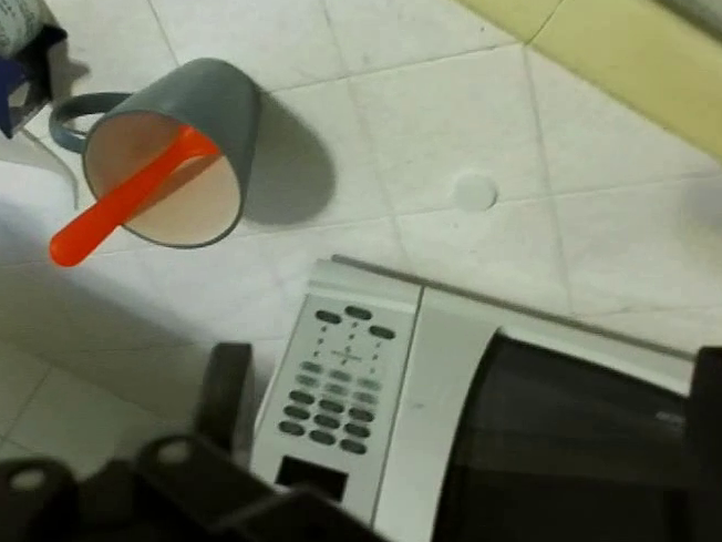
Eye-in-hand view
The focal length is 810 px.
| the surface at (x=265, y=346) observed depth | 27.3 inches |
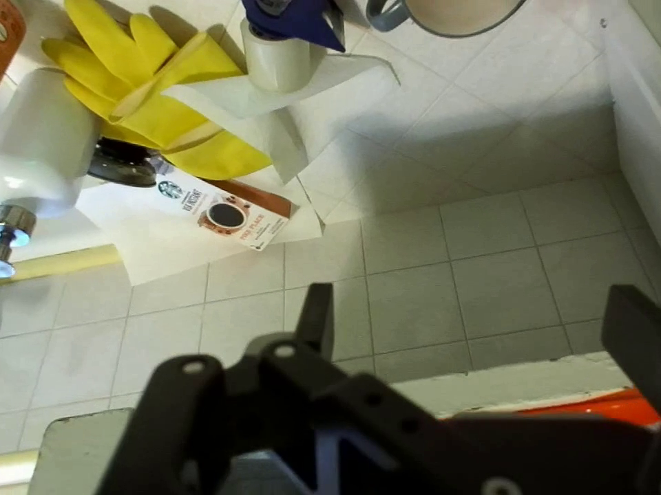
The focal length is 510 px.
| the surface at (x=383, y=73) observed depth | 19.8 inches |
